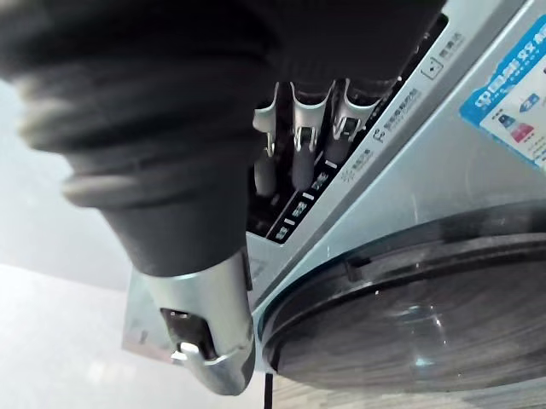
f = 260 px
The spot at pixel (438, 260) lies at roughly six inches from the camera.
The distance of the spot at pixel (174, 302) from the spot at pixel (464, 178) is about six inches.
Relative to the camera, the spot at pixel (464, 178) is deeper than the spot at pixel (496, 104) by one inch.
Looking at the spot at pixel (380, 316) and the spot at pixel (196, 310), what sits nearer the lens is the spot at pixel (196, 310).
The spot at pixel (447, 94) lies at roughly four inches from the camera.
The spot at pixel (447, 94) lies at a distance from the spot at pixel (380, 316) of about six inches.
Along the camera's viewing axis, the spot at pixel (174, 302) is three inches out.
